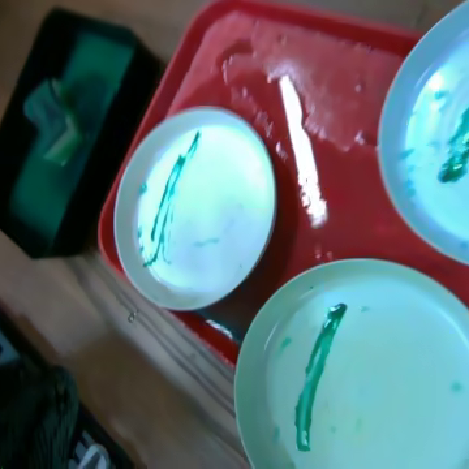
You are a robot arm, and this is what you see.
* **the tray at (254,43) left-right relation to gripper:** left
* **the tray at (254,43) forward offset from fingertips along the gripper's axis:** 0.363m
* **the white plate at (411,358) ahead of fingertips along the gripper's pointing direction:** 0.159m
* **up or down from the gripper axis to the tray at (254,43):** up
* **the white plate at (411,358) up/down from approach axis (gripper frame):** 0.130m down
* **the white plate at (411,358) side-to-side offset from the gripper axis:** 0.091m right
